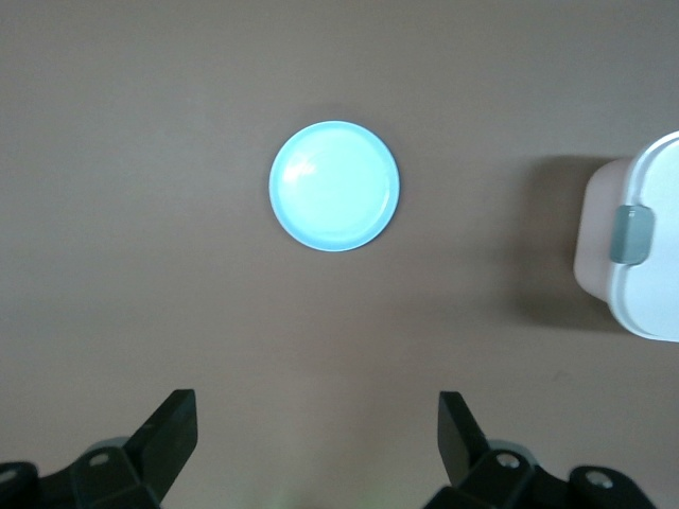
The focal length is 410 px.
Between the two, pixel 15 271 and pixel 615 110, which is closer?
pixel 615 110

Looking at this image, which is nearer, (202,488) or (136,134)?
(136,134)

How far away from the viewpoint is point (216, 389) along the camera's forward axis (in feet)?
2.183

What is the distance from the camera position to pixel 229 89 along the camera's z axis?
595mm

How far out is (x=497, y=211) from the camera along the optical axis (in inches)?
23.94

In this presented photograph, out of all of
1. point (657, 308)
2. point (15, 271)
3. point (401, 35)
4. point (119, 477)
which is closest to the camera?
point (119, 477)

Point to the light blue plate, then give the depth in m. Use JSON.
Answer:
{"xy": [334, 187], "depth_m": 0.603}

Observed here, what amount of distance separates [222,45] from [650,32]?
598mm

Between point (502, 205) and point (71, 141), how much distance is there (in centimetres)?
65.2

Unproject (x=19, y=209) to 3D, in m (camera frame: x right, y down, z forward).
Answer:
(-0.502, -0.077, 0.632)

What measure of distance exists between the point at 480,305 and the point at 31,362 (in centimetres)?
73.0

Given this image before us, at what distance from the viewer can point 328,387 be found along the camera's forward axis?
0.658 metres

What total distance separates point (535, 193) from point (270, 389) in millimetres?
509

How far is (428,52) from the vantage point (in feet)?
1.897

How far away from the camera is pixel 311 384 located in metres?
0.659

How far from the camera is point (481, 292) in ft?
2.056

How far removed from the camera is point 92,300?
65.0cm

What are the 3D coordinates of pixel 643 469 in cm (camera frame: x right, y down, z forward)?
(48.6, 34.0, 66.0)
